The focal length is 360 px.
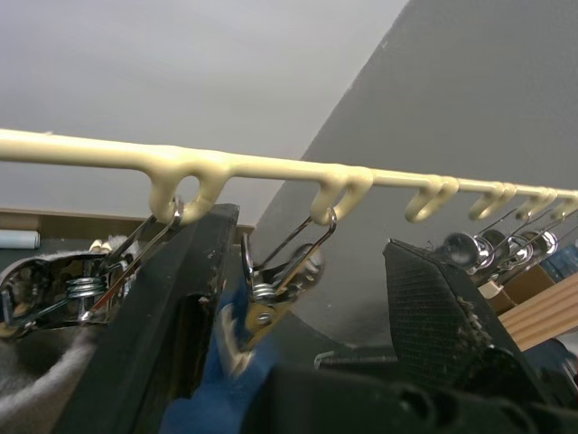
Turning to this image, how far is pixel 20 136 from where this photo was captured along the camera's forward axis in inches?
2.63

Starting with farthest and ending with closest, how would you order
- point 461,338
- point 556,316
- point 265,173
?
point 556,316 > point 265,173 > point 461,338

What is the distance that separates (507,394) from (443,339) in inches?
0.57

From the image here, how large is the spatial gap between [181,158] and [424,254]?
66 mm

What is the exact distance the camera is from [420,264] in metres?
0.092

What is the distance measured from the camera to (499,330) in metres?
0.068

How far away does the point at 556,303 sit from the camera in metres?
0.417

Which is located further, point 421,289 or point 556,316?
point 556,316

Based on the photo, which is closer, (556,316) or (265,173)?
(265,173)

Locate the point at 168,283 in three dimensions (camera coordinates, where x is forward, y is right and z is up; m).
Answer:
(0.067, -0.023, -0.012)

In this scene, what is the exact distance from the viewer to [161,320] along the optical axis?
2.37 inches

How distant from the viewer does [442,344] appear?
0.075m

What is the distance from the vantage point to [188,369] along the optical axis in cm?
7.0

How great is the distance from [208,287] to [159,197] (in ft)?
0.093

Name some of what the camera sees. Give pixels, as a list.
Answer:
- grey sock [36, 384]

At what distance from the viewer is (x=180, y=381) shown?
69 mm

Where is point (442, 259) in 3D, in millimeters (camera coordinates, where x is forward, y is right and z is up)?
(89, 38, -10)

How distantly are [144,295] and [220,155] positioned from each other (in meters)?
0.038
